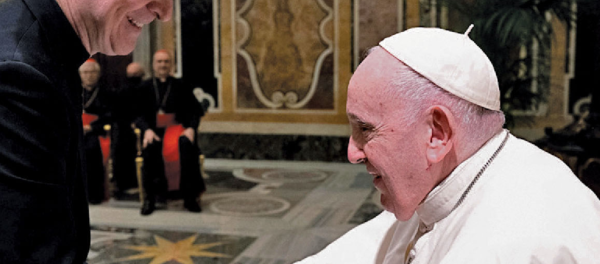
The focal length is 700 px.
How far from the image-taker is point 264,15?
28.1 ft

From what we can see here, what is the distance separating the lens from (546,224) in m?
1.44

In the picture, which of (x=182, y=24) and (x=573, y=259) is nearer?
(x=573, y=259)

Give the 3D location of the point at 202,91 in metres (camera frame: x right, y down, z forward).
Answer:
(-1.24, -0.52, 8.83)

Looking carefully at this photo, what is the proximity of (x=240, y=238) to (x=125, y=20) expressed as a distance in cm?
392

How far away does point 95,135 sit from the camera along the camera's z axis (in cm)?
662

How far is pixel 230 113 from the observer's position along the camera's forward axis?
878 centimetres

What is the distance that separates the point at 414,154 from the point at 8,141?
0.87 m

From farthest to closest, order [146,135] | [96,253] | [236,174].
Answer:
[236,174], [146,135], [96,253]

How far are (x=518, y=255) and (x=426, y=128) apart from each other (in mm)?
352

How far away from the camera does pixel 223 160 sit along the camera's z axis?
8.69 m

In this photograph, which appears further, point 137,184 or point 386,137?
point 137,184

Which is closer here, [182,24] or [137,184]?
[137,184]

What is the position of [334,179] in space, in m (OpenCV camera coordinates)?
(0.37, 0.51, 7.53)

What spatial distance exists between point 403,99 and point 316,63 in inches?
274

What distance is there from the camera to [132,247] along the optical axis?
17.1 feet

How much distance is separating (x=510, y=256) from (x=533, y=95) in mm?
4894

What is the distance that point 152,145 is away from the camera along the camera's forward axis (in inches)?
259

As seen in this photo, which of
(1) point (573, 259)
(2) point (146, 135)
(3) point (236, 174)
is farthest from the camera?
(3) point (236, 174)

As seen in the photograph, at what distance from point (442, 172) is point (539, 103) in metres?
6.55

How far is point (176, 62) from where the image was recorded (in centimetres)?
882

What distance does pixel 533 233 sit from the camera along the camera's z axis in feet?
4.66

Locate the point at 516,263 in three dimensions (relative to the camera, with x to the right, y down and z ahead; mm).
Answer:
(421, 255, 1380)
